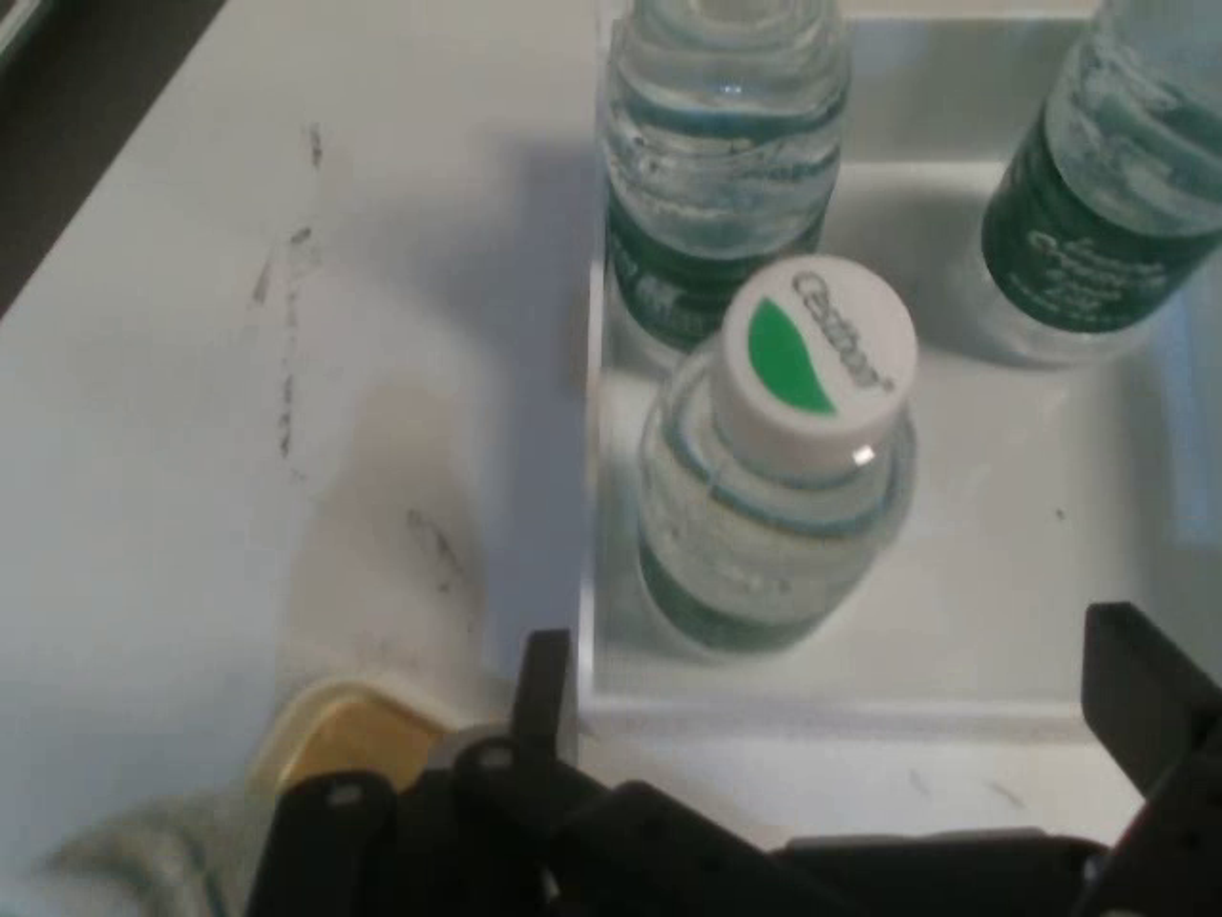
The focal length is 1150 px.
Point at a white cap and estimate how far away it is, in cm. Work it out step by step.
Pixel: (816, 344)
Opposite edges: (813, 256), (813, 472)
Span in the image = 472 - 256 = 216 px
Physical span ≈ 3.6 cm
Depth = focal length × physical span / span in the image = 1150 × 3.6 / 216 = 19.2 cm
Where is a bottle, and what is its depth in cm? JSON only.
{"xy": [778, 444], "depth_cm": 19.3}
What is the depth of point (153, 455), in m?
0.380
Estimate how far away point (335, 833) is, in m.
0.114
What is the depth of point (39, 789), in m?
0.347
